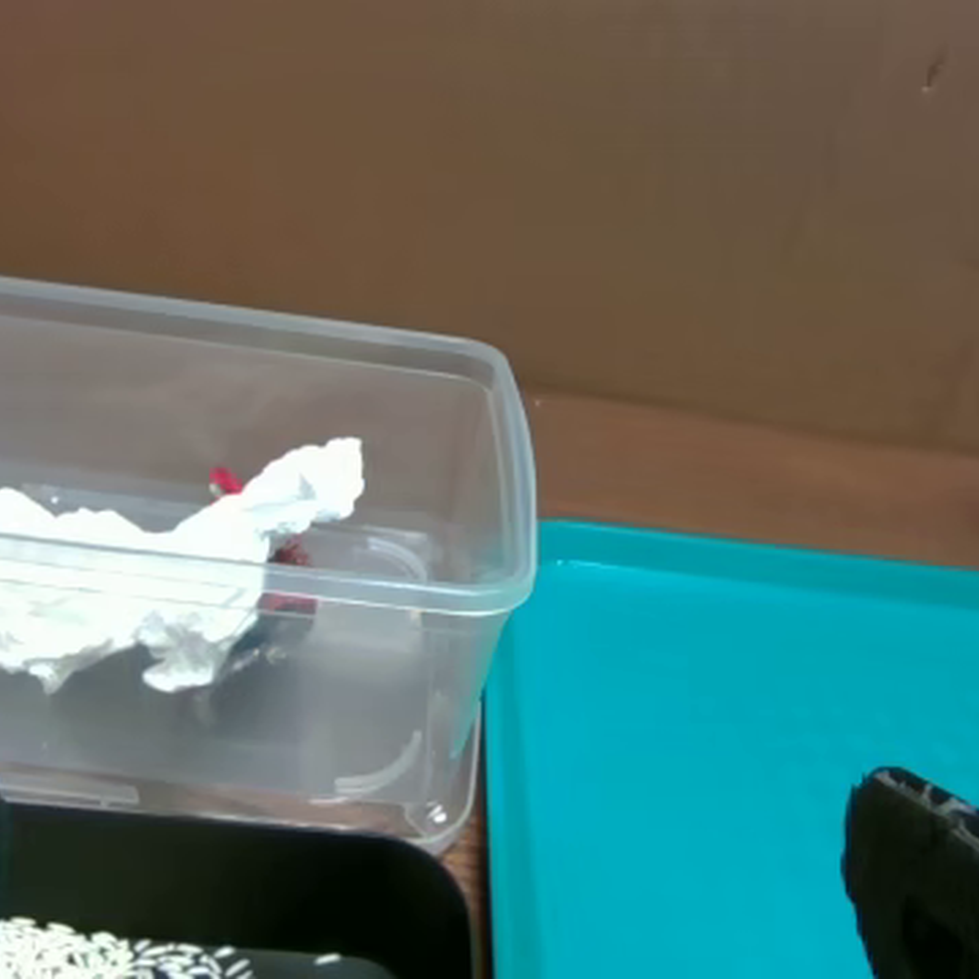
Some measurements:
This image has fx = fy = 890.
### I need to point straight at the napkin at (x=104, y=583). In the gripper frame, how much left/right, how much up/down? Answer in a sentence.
To center the napkin at (x=104, y=583) on the tool axis, the gripper moves 0.085 metres left and 0.052 metres down.

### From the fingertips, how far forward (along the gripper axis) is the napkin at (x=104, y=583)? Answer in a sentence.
The approach depth from the fingertips to the napkin at (x=104, y=583) is about 0.127 metres.

